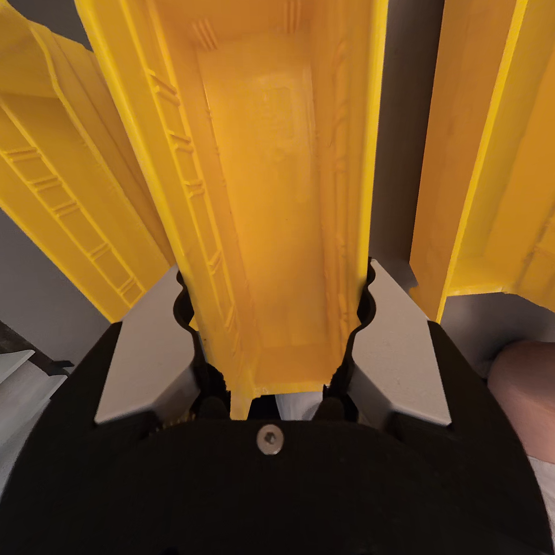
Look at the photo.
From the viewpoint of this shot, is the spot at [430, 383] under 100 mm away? yes
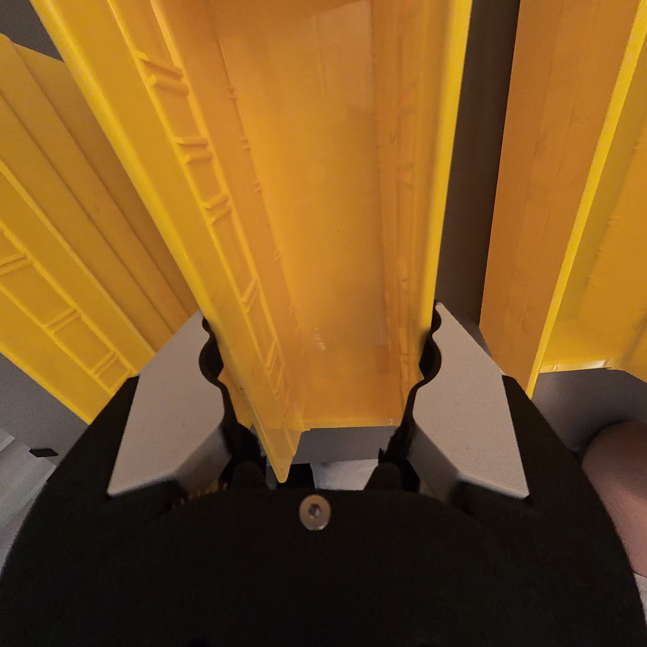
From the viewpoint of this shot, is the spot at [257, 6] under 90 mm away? no
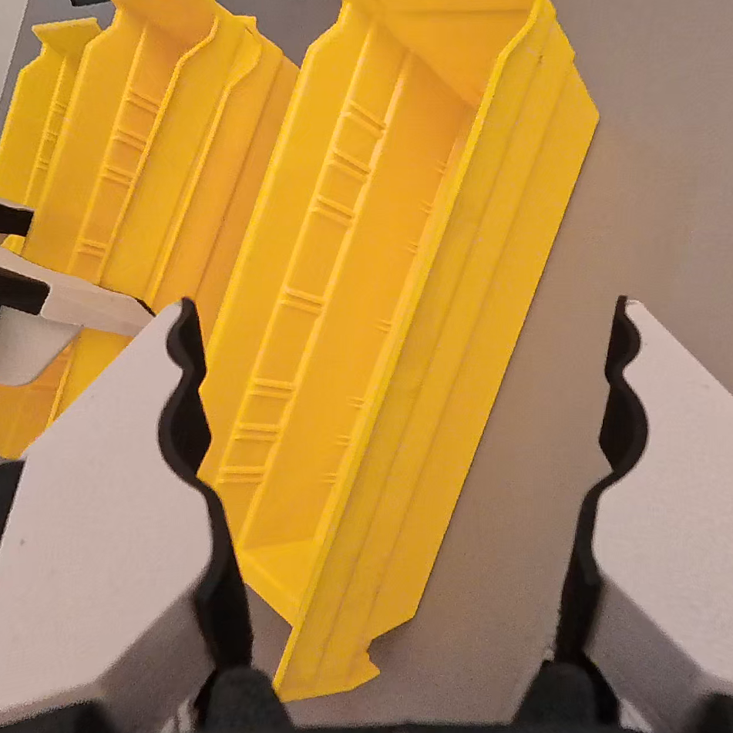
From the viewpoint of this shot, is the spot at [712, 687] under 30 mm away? no
